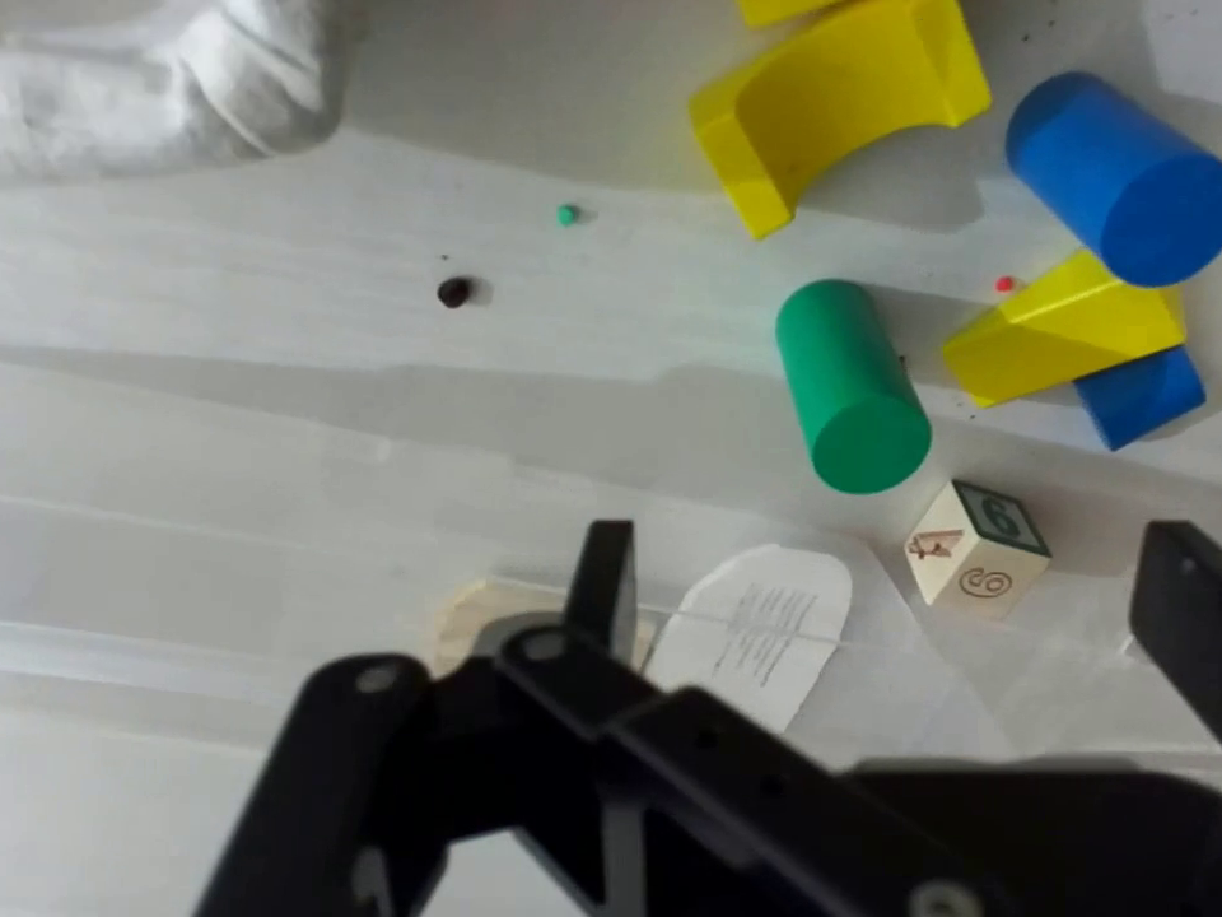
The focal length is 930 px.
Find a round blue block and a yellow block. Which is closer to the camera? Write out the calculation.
Round blue block: at (1142, 192), depth: about 18.6 cm
Yellow block: at (1081, 322), depth: about 25.4 cm
Depths: 18.6 < 25.4
Closer: round blue block
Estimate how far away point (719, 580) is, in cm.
30.3
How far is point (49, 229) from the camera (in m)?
0.23
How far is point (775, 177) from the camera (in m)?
0.21
